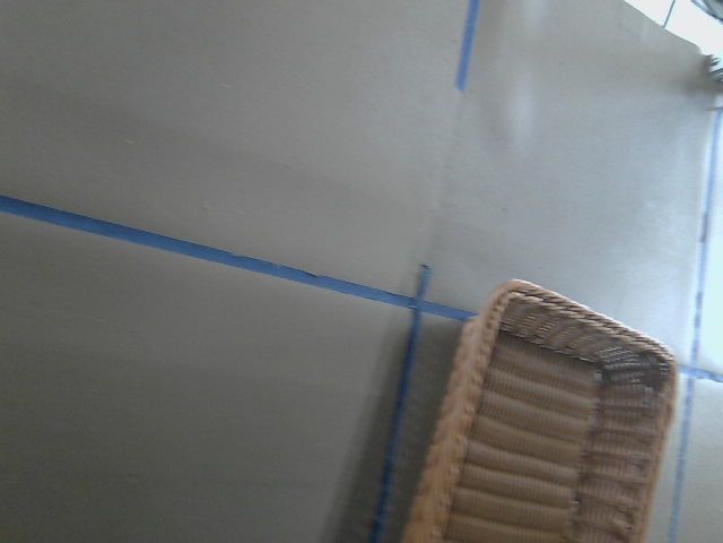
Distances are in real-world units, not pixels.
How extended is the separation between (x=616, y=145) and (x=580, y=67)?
0.095m

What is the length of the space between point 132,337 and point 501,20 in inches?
17.46

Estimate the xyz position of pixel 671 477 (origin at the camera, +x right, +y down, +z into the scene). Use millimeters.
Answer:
(356, 234, 602)

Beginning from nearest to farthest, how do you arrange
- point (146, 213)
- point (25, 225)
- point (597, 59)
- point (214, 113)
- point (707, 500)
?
point (25, 225) < point (146, 213) < point (214, 113) < point (597, 59) < point (707, 500)

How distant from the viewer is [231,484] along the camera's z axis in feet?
1.230

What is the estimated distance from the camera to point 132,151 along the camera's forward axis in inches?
14.08

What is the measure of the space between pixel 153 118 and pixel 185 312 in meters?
0.137

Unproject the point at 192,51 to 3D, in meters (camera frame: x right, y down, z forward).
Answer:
(-0.122, -0.161, 0.379)

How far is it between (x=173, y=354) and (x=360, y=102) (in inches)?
9.85

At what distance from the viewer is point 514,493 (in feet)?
1.579

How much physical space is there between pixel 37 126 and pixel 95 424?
0.194m

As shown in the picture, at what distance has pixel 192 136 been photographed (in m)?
0.376

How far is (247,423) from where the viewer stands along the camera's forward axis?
1.256ft

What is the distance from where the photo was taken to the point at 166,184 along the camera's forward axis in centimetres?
36.6

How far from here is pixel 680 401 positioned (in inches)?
24.29

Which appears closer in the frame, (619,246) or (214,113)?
(214,113)

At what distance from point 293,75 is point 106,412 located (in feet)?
0.919

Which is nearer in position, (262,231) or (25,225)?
(25,225)

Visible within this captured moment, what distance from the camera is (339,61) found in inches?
17.06

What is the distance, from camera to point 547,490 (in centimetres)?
50.2

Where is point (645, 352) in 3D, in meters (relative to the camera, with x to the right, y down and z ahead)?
(0.268, 0.074, 0.497)

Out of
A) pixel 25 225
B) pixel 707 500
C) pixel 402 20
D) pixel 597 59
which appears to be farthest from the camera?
pixel 707 500

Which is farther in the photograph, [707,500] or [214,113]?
[707,500]
